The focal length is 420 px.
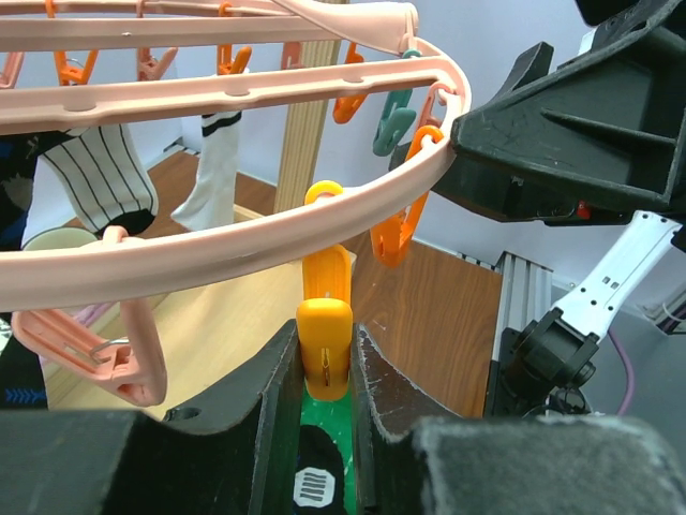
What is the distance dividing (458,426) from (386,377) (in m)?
0.063

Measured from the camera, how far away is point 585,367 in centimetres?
49.4

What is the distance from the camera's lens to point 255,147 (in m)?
0.877

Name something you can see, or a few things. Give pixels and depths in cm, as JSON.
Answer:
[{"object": "orange clip", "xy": [325, 338], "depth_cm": 11.9}]

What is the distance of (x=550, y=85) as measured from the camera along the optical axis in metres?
0.156

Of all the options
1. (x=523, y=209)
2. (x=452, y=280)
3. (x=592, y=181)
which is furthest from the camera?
(x=452, y=280)

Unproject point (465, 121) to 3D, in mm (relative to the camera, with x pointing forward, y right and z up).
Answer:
(150, 42, 50)

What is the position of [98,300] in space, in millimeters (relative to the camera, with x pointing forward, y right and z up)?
(95, -58, -9)

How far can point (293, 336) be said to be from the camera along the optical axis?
0.124 metres

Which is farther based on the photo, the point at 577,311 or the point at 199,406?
the point at 577,311

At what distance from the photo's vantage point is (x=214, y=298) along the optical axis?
610mm

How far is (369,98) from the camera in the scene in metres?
0.727

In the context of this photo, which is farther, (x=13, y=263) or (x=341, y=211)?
(x=341, y=211)

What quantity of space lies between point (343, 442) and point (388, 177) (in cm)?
43.5

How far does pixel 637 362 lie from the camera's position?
67.0cm

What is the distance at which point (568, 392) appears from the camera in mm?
588

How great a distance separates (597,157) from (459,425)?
0.163m

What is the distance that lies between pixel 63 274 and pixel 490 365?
24.32 inches
